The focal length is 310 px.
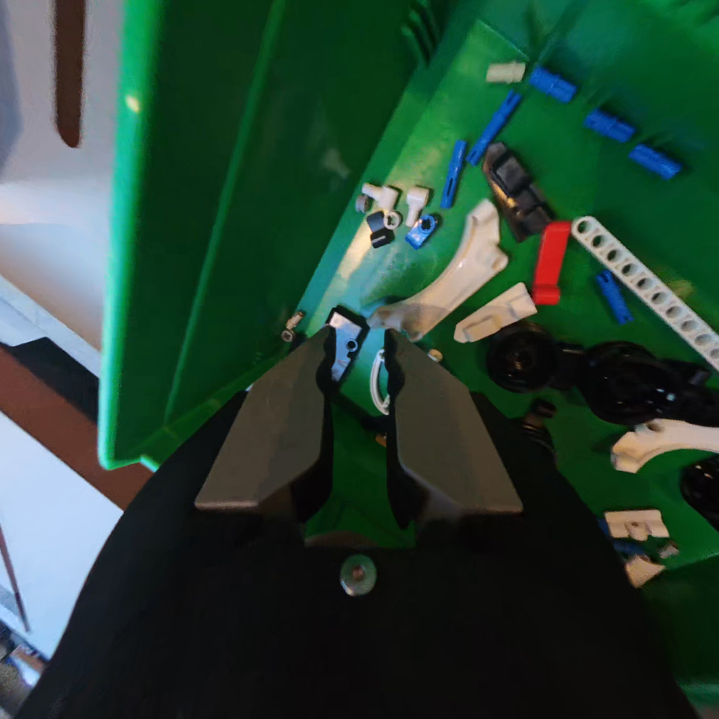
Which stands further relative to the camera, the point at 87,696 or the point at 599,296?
the point at 599,296

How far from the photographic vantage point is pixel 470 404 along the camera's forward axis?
0.293 ft

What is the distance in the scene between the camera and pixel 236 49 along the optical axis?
0.211ft

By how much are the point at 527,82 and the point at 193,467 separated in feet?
0.536

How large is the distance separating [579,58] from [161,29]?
11.4cm

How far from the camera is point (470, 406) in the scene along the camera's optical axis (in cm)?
8.8

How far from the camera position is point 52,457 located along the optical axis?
22.1cm

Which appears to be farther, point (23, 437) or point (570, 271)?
point (23, 437)

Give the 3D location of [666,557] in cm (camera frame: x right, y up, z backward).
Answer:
(17.1, -11.0, -17.0)

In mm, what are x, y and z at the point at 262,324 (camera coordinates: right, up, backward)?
(-50, 18, -160)

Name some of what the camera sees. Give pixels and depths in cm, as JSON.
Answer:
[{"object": "white holed beam", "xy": [649, 291], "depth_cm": 11.7}, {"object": "green bin", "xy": [233, 192], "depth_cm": 8.8}, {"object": "white fender", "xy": [455, 275], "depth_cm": 13.9}]

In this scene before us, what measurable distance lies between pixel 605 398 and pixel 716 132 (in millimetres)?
92

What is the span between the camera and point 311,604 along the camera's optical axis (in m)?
0.047

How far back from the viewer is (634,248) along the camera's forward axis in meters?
0.119

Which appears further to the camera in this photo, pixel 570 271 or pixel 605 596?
pixel 570 271

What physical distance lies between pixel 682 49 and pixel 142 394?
0.184 metres

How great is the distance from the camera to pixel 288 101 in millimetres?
82

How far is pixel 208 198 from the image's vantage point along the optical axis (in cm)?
8.4
